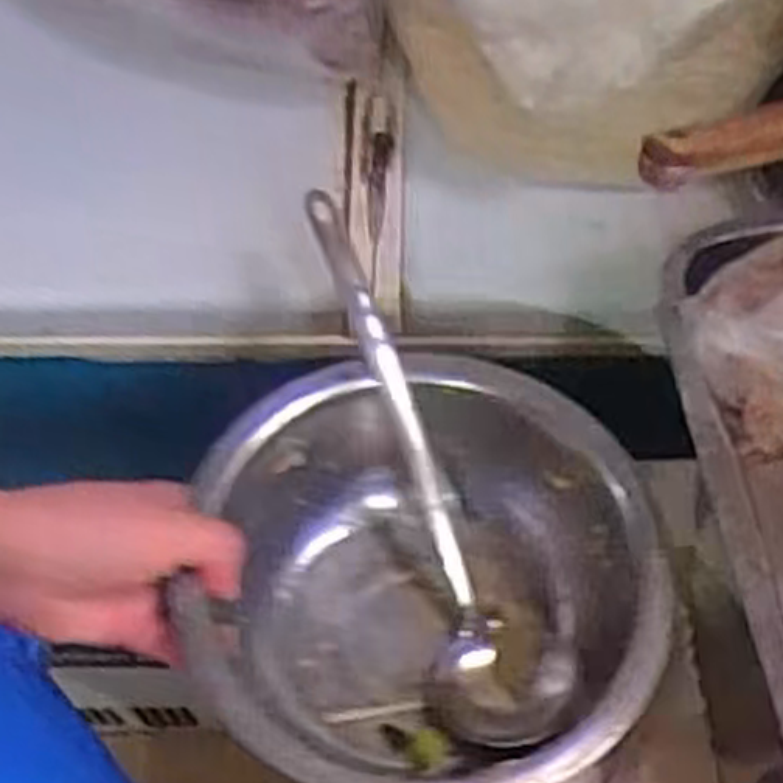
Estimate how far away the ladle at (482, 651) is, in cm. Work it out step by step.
Endpoints: (325, 192), (465, 744)
Real span ≈ 28.4 cm
Apparent span = √((465 - 325)² + (744 - 192)²) = 569 px
Focal length ≈ 1240 px
Depth = focal length · real span / apparent span = 1240 · 28.4 / 569 = 61.9 cm
